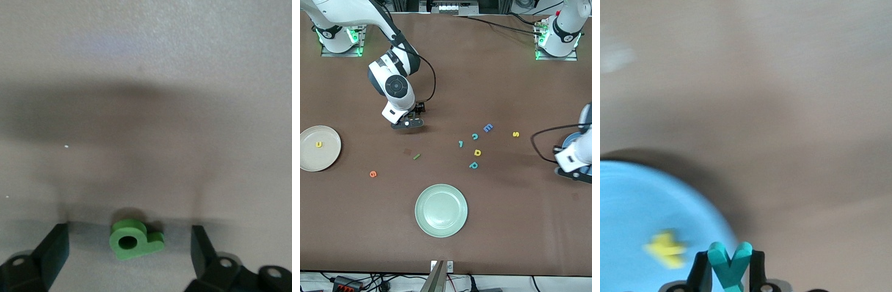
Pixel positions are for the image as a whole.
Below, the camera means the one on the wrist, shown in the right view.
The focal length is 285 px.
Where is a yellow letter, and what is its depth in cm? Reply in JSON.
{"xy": [665, 248], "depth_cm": 24.1}
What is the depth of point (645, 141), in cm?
22.1
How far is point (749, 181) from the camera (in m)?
0.229
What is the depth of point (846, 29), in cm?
19.1
